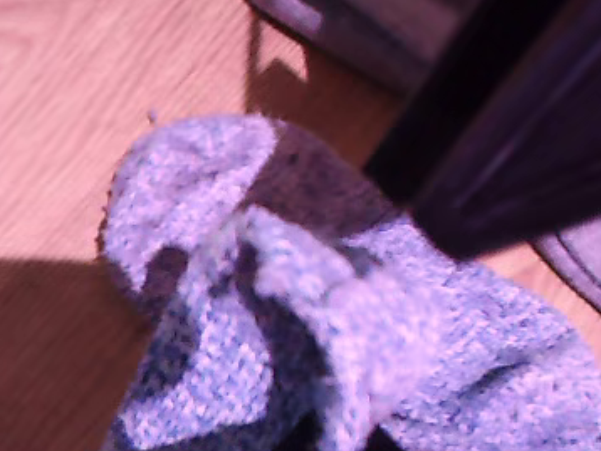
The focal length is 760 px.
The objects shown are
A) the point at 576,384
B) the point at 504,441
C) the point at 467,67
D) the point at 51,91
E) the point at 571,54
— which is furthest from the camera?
the point at 51,91

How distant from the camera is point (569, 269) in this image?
255mm

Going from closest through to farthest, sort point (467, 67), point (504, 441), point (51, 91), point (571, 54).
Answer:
point (571, 54) < point (467, 67) < point (504, 441) < point (51, 91)

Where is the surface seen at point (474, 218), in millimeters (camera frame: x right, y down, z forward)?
(21, -1, 92)

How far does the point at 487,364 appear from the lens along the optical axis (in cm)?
21.8

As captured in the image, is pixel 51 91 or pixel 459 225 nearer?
pixel 459 225

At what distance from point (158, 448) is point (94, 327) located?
94 mm

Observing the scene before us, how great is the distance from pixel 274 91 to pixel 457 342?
4.17 inches

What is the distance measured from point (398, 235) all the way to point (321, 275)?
117 mm

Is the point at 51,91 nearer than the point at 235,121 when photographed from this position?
No

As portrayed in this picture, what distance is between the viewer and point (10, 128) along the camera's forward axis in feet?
0.775

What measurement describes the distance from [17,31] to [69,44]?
0.016m

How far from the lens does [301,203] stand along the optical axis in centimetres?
23.2

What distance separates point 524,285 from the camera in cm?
25.5

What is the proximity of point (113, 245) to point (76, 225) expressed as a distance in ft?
0.113

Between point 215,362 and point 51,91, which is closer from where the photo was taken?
point 215,362

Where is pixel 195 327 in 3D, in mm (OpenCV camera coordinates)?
(-19, 18, 134)

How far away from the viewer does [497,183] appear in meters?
0.090

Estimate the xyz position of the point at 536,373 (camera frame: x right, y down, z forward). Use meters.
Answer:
(0.068, 0.042, 0.215)

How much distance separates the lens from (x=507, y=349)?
0.730 feet

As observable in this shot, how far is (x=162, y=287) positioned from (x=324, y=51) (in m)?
0.114

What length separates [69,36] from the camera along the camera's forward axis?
253 mm

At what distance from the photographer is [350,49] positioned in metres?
0.255
